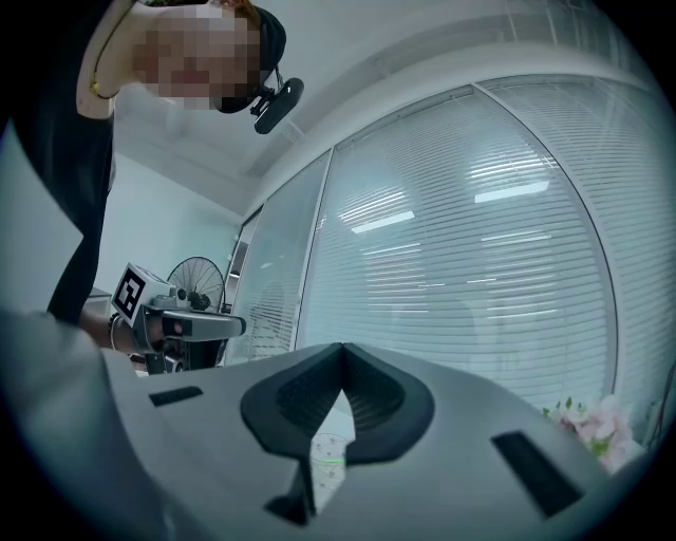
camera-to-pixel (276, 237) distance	110.1 cm
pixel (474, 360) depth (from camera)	28.9 cm
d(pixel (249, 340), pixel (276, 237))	74.1 cm
